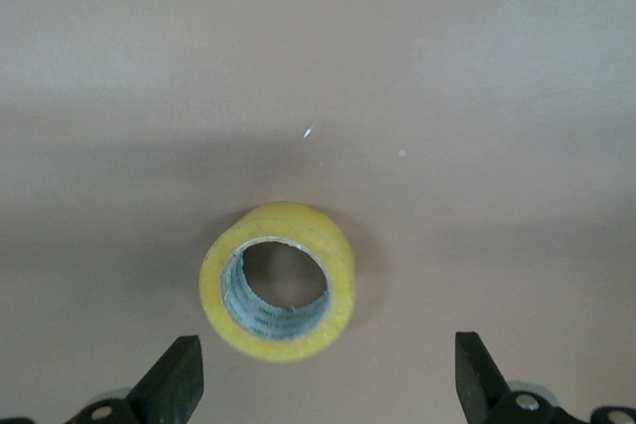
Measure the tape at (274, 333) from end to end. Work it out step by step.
Physical span ~ 11.3 cm
Edge pixels: (276, 202), (276, 361)
Span in pixels = 361 - 202 = 159 px
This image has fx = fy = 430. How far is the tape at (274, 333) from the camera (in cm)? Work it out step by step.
Depth = focal length * physical span / span in pixels = 430 * 11.3 / 159 = 30.6 cm
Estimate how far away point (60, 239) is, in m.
0.34
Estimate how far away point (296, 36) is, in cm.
30.9
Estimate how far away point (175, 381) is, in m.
0.13
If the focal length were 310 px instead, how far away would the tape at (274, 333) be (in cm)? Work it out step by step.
Depth = focal length * physical span / span in pixels = 310 * 11.3 / 159 = 22.0 cm
